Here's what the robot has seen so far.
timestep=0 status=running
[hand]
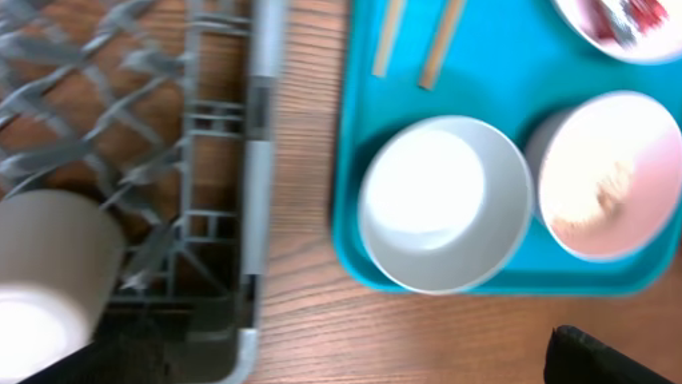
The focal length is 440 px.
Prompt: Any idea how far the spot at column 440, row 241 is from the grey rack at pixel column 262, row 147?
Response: approx. 181mm

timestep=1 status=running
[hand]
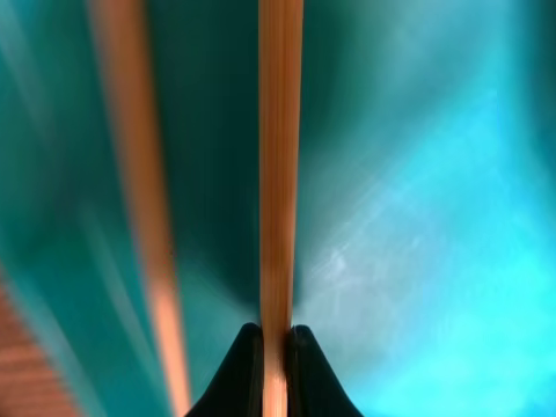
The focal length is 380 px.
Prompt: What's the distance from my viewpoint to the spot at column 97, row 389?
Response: approx. 121mm

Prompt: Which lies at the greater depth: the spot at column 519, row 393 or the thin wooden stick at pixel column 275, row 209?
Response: the spot at column 519, row 393

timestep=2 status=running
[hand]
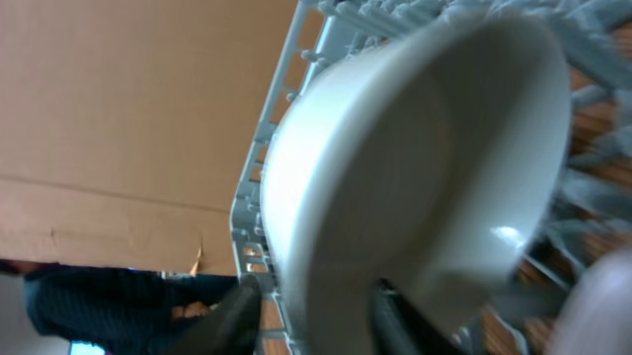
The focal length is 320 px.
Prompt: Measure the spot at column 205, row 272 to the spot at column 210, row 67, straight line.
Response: approx. 394mm

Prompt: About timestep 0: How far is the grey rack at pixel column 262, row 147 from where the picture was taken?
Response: approx. 200mm

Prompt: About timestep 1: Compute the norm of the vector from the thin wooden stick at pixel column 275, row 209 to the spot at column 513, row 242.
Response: approx. 60mm

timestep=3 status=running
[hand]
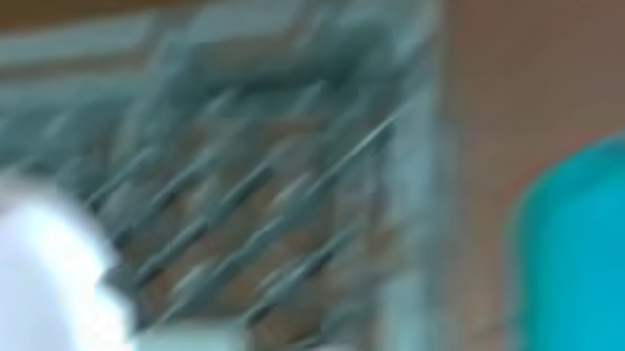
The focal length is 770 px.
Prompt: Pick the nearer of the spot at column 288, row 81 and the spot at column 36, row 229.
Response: the spot at column 36, row 229

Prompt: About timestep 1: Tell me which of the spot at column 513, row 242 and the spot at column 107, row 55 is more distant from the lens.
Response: the spot at column 513, row 242

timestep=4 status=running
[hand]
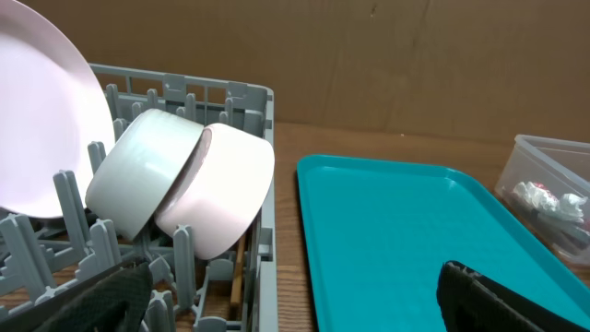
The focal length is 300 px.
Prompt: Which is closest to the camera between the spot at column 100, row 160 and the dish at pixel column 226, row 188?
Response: the dish at pixel column 226, row 188

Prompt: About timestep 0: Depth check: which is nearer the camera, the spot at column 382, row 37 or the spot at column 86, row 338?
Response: the spot at column 86, row 338

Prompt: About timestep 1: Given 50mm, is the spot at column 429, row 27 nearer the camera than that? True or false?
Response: false

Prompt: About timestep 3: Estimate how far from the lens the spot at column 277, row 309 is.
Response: approx. 462mm

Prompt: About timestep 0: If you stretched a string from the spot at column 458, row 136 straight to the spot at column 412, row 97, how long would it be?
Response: approx. 43mm

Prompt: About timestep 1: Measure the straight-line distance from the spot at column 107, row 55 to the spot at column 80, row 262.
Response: approx. 53mm

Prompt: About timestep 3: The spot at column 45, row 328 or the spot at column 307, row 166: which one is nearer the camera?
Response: the spot at column 45, row 328

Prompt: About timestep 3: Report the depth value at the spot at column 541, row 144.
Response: approx. 483mm

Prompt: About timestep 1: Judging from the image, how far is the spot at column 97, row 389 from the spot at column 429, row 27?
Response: approx. 137mm

